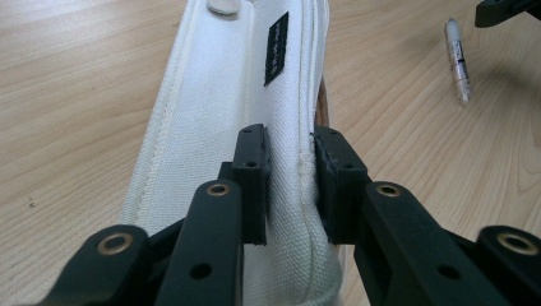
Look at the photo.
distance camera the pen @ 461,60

roughly 0.286 meters

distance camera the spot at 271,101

roughly 0.123 meters

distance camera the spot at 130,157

roughly 0.161 meters

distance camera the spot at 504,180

roughly 0.224 meters

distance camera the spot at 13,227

roughly 0.131 meters

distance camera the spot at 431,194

roughly 0.200 meters

